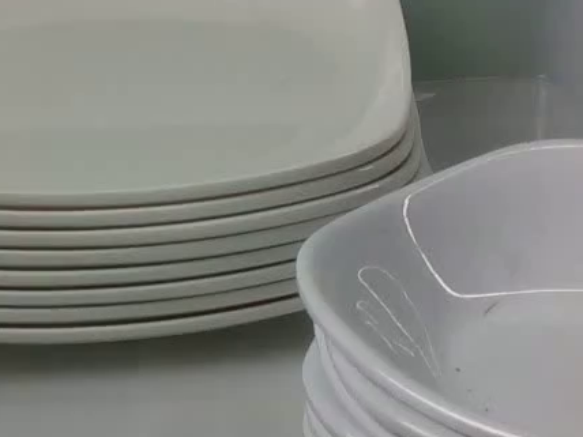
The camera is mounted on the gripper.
Point (271, 208) appears at a camera distance of 15 inches.
Point (168, 51) appears at a camera distance of 20 inches.
Point (446, 131) appears at a camera distance of 23 inches.
Point (241, 98) appears at a camera distance of 18 inches.
